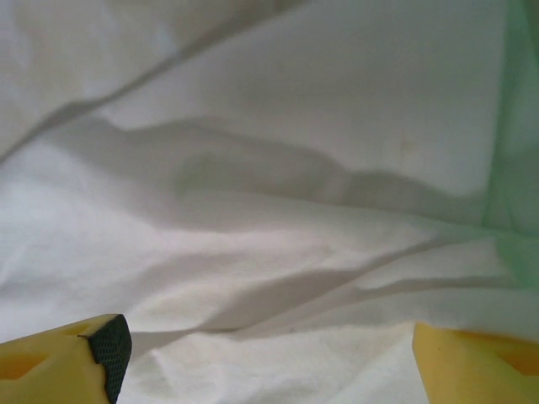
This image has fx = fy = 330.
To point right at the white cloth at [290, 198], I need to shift 0.007m to the right and 0.026m up.
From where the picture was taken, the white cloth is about 0.111m away.
